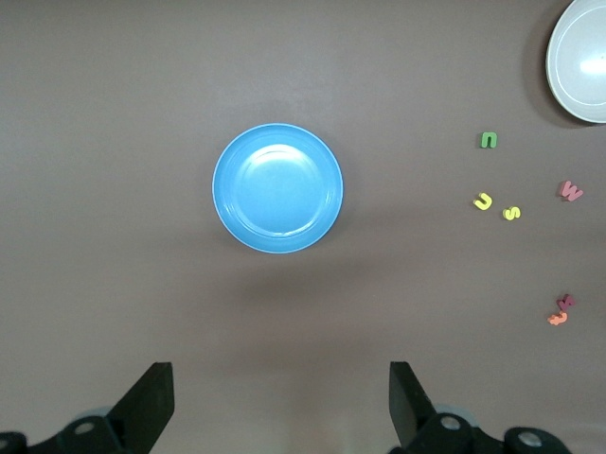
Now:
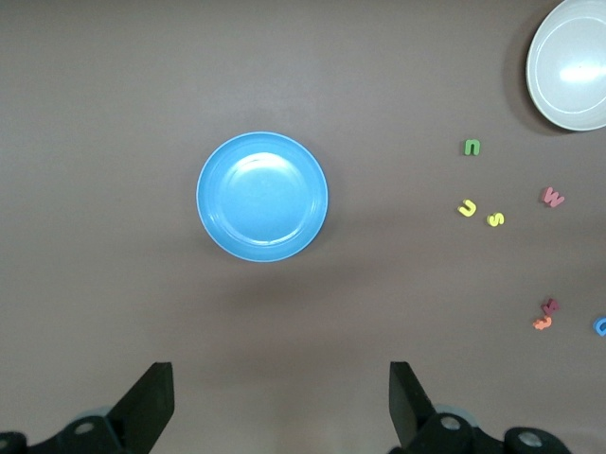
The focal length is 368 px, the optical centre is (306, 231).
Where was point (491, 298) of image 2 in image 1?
[506, 292]
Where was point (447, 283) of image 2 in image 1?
[461, 276]
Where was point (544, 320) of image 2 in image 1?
[560, 315]
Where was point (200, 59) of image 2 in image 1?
[217, 50]
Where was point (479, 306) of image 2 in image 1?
[493, 301]
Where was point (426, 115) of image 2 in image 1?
[443, 107]
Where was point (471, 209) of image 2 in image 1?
[486, 202]
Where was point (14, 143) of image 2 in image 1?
[35, 134]
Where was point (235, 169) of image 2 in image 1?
[250, 161]
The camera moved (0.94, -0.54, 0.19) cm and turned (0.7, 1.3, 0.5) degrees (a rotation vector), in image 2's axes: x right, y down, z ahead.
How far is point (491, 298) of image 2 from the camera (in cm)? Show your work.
Same point in image 1: (506, 292)
Lens distortion: small
With the camera's turn undone = (506, 292) rotated by (-0.7, -1.3, -0.5) degrees = (496, 294)
Shift in x = 496 - 491 = 5 px, too small to triangulate
Depth by eye ≈ 63.9 cm
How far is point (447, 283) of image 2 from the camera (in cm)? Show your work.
Same point in image 1: (461, 276)
Lens distortion: small
With the camera's turn undone = (461, 276) rotated by (-0.7, -1.3, -0.5) degrees = (452, 279)
Shift in x = 452 - 447 = 5 px, too small to triangulate
Depth by eye ≈ 62.7 cm
